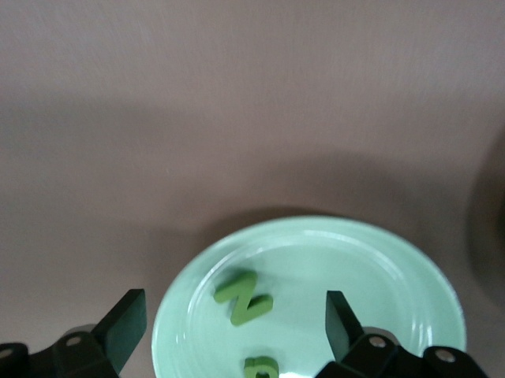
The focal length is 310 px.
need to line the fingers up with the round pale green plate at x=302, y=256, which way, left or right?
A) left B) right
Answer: B)
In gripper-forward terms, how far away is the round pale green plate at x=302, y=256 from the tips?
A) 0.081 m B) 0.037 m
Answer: B)
